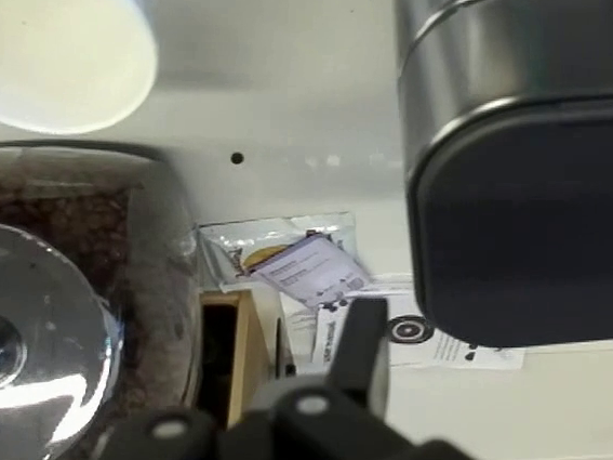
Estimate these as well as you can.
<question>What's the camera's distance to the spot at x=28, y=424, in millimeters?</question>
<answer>About 414mm.</answer>
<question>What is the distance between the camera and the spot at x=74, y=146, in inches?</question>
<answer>About 20.2in.</answer>
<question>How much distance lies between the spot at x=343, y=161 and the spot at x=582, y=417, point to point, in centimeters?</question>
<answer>About 35.4cm.</answer>
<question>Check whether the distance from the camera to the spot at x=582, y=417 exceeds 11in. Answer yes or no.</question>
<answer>Yes.</answer>
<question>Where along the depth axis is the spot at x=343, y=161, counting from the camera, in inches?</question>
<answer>About 20.2in.</answer>
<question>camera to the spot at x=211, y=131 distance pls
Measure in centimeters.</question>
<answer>About 49.8cm.</answer>
